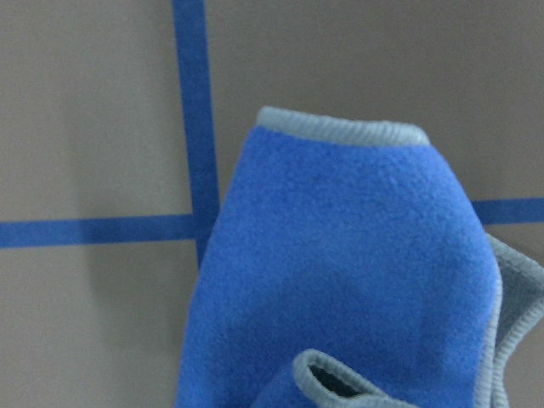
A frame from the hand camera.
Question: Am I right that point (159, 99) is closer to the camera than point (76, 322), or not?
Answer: yep

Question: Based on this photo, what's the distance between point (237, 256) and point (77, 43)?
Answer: ~8.5 cm

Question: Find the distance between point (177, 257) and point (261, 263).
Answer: Roughly 4.2 cm.

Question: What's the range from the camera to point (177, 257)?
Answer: I'd say 14.9 cm.

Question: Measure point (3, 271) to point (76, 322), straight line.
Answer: 3.3 cm or so.

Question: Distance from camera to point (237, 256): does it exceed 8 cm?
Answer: yep

